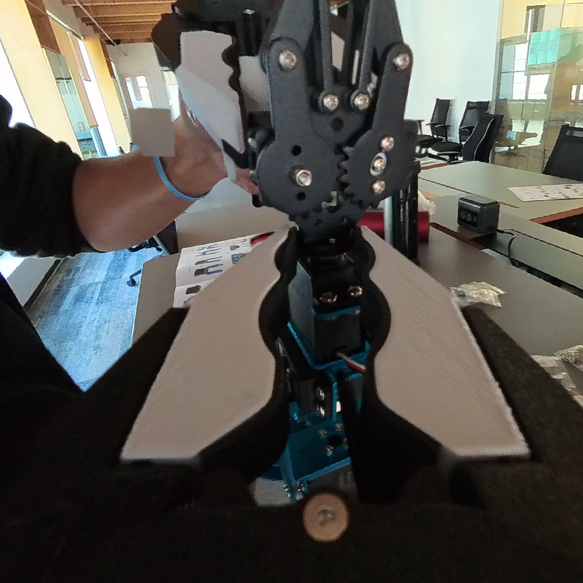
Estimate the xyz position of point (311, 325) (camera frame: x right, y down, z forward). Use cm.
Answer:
(0.9, 1.2, 15.1)

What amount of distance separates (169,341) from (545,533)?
0.244 ft

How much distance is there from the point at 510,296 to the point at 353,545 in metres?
0.553

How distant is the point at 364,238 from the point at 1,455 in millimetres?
320

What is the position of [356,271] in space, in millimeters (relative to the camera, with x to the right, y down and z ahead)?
(23, -7, 130)

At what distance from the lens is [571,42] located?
374.1 cm

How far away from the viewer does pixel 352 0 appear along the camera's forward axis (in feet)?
0.334

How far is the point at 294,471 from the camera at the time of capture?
0.191 m

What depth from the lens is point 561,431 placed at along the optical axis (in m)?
0.063

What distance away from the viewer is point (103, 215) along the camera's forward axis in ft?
1.239

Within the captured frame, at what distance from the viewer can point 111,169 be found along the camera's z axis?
36.8cm

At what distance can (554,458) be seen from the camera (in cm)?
6.0

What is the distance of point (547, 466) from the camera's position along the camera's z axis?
5.9cm

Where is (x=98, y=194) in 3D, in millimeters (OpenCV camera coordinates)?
(-174, -92, 373)

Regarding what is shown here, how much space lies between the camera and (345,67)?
108mm
